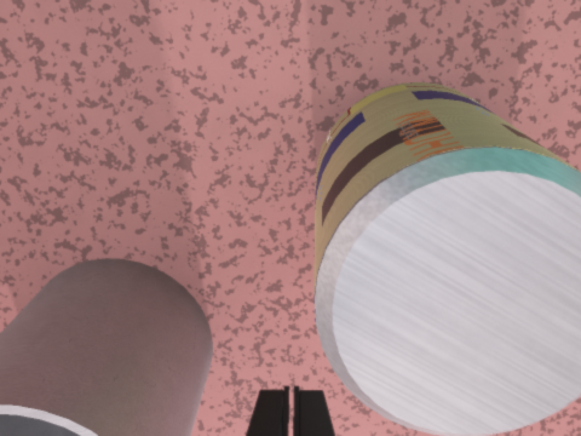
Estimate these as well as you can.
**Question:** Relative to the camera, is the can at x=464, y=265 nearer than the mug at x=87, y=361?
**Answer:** yes

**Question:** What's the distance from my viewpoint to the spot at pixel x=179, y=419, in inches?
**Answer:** The depth is 8.2 inches.

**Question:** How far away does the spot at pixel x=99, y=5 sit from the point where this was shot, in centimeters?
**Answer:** It's about 22.4 centimeters away.

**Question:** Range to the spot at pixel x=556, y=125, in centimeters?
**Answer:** It's 23.2 centimeters away.

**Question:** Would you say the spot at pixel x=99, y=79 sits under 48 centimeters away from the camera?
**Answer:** yes

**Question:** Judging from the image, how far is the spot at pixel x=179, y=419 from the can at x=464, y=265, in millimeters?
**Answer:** Close to 121 millimeters.

